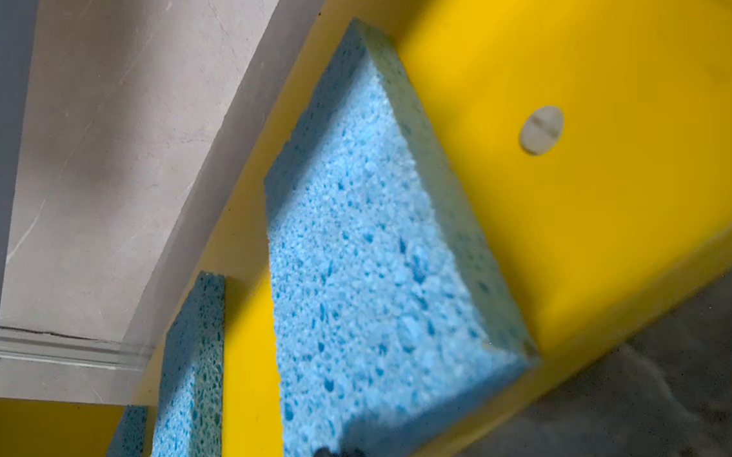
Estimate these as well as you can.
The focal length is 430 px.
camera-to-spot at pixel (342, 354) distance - 104 millimeters.
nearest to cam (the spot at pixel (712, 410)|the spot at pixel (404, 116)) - The spot at pixel (712, 410).
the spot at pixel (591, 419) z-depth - 80 millimeters.
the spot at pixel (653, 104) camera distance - 72 millimeters.
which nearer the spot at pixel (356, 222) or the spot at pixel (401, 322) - The spot at pixel (401, 322).
